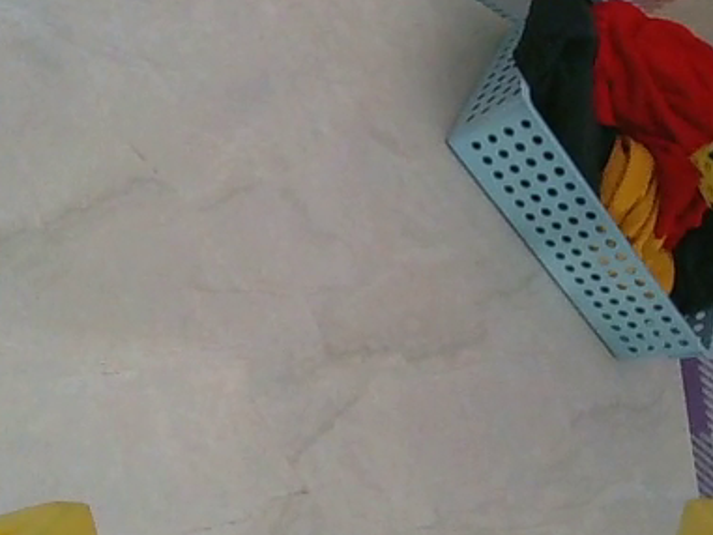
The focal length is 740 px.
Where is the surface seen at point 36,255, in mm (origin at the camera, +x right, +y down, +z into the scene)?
(-146, -6, 339)

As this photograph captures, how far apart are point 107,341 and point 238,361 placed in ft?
0.24

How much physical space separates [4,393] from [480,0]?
1.790 ft

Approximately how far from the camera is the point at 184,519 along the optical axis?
35.3 cm

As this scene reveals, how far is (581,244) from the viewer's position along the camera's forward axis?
1.867ft

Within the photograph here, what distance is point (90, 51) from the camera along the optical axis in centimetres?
38.3

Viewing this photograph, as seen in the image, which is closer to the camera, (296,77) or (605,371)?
(296,77)

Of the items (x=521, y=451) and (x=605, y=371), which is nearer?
(x=521, y=451)

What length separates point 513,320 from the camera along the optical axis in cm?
57.0

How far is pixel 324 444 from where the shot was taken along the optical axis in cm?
41.9

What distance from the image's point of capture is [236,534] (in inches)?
14.54

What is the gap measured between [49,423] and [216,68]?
0.22 meters

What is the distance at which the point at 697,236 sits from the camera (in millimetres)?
639

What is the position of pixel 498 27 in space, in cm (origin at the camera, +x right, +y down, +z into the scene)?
(13.1, -22.1, 66.9)

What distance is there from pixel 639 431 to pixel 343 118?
1.298ft

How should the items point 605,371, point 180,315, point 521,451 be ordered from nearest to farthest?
point 180,315 < point 521,451 < point 605,371

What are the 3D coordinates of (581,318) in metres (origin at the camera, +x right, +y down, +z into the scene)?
(0.197, 0.045, 0.637)

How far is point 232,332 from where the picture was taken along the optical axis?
39.9 cm

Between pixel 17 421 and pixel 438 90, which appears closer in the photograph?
pixel 17 421

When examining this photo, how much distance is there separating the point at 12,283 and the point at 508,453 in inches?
13.82

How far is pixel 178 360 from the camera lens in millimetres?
373

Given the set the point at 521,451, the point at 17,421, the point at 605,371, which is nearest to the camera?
the point at 17,421

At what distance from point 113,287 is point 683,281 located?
19.08 inches
